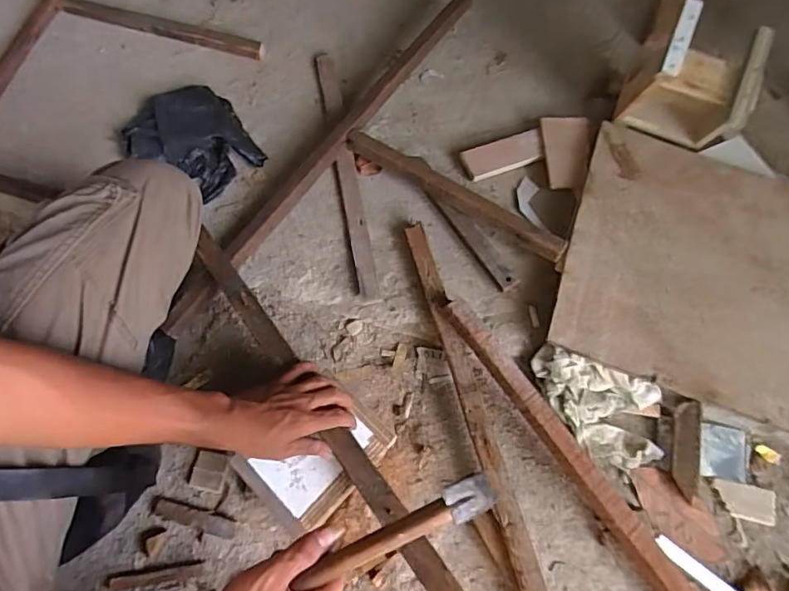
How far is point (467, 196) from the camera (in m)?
0.75
